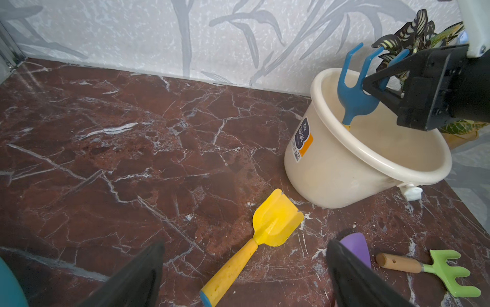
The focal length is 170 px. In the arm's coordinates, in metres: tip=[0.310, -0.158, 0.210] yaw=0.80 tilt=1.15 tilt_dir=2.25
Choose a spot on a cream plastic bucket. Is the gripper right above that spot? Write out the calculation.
Cream plastic bucket: at (345, 173)
Where the gripper would land: (208, 278)
Offset right in the image ≈ 0.168 m
Offset up in the image ≈ 0.109 m
Image right, in the arm's axes = (cos(yaw), sin(yaw)) = (cos(0.80), sin(0.80)) = (0.697, 0.717)
Image up, in the arm's axes = (-sin(yaw), cos(yaw)) = (-0.717, 0.697)
Move = offset right · image right + offset up · image up = 0.168 · (0.697, 0.717) + 0.109 · (-0.717, 0.697) = (0.039, 0.196) m
Goal = tip + move = (0.310, -0.158) + (0.039, 0.196) = (0.349, 0.038) m
Distance to move = √(0.039² + 0.196²) = 0.200 m
Lined up (within 0.02 m)? 0.200 ≥ 0.02, so no
